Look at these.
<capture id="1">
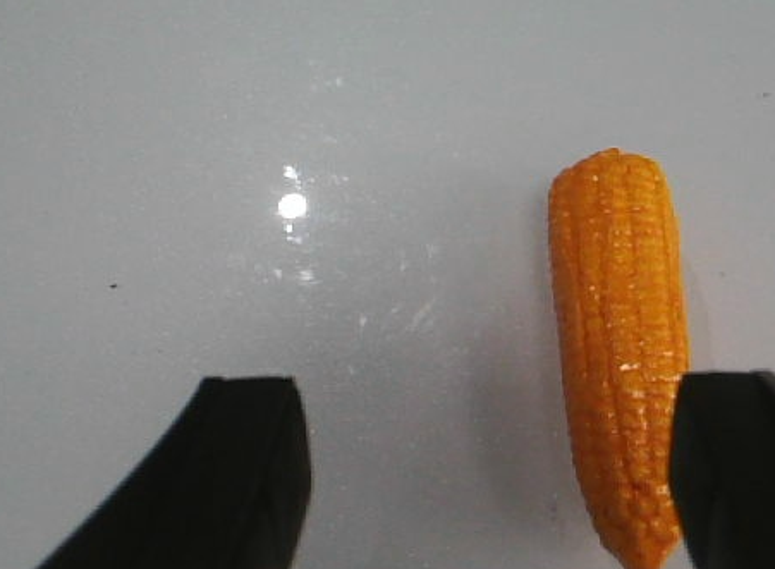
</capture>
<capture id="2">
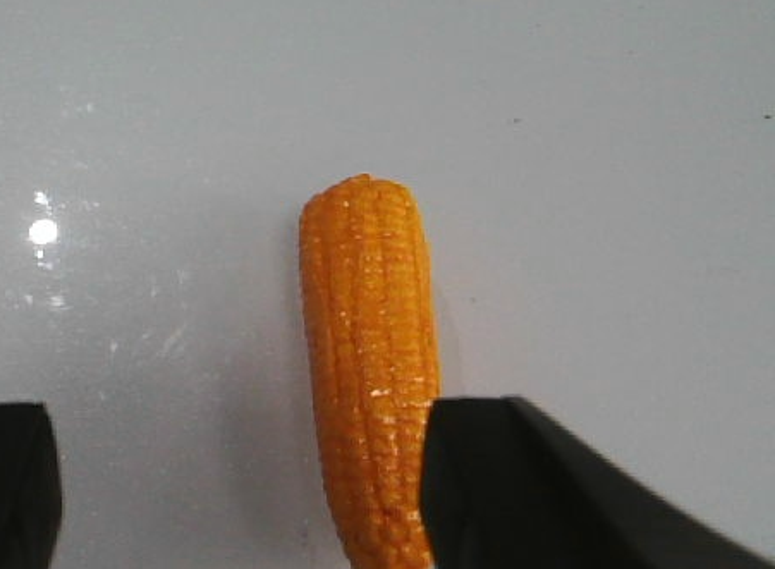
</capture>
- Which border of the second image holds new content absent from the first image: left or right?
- right
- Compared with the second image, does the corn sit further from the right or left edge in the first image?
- left
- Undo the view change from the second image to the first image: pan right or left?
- right
